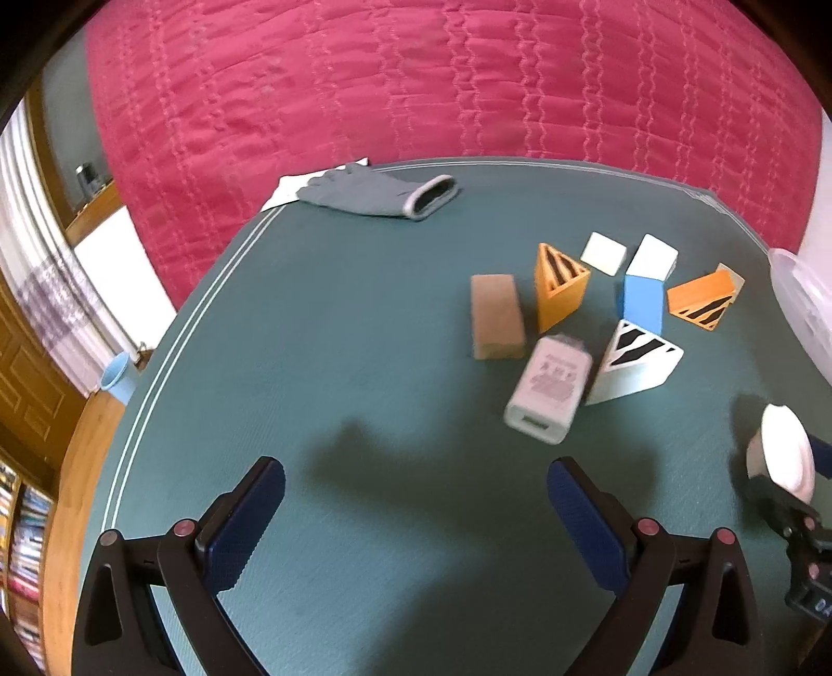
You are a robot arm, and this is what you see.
To swap the places of the grey fabric glove and the blue wedge located at (642, 303), which way in the image must the grey fabric glove move, right or left?
Options: left | right
Answer:
right
A curtain drawn across the picture starting from the right side would cover which first, the blue wedge located at (642, 303) or the brown wooden block located at (495, 316)?
Options: the brown wooden block | the blue wedge
Answer:
the blue wedge
To tow the white striped wedge located at (635, 362) farther from the grey fabric glove, which way should the robot drag it, right or left?
Options: left | right
Answer:
right
Sorting objects by depth in ascending order, with depth measured from the camera, which comes first, the white USB charger block located at (549, 389) or the grey fabric glove?
Options: the grey fabric glove | the white USB charger block
Answer:
the white USB charger block
Of the grey fabric glove and the white striped wedge located at (635, 362), is the grey fabric glove the one that isn't nearer the camera?
Options: yes | no
Answer:
yes
